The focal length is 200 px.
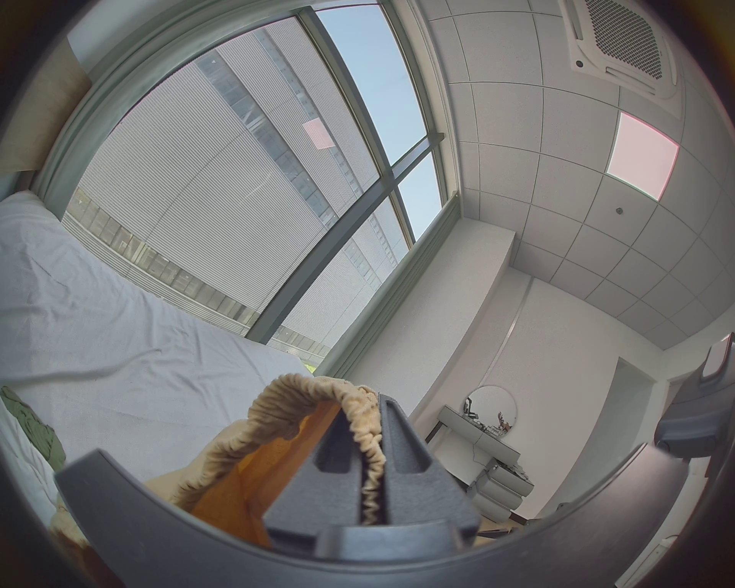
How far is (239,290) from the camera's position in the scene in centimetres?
113.5

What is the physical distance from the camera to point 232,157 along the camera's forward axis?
0.78 metres

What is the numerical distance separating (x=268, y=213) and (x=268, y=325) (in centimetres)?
73.3

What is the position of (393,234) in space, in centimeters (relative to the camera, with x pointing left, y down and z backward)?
(-26.5, -60.8, -194.6)

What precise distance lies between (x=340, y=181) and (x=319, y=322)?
1.14 m

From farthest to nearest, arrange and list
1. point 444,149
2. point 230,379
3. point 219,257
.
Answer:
point 444,149
point 219,257
point 230,379

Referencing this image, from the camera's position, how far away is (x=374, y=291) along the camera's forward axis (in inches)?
79.83

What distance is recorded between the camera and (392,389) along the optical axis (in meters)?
1.81

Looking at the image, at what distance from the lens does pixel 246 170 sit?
0.87m

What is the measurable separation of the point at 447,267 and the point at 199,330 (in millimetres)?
2351

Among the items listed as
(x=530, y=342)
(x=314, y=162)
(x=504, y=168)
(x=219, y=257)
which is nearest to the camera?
(x=219, y=257)

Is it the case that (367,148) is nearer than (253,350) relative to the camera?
No

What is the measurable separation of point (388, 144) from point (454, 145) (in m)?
0.80

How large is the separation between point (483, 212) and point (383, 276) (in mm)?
1584

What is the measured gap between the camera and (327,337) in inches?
70.45

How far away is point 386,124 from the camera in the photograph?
1348mm

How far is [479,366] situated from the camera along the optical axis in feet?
7.36

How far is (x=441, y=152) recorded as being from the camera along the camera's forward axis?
6.208 ft

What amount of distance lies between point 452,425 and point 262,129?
2916 mm

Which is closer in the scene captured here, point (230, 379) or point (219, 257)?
point (230, 379)

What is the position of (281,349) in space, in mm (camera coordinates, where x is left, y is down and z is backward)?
(671, 432, -1451)

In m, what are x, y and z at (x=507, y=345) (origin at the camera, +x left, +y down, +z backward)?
(-1.835, 0.666, -2.215)

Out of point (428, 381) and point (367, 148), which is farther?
point (428, 381)
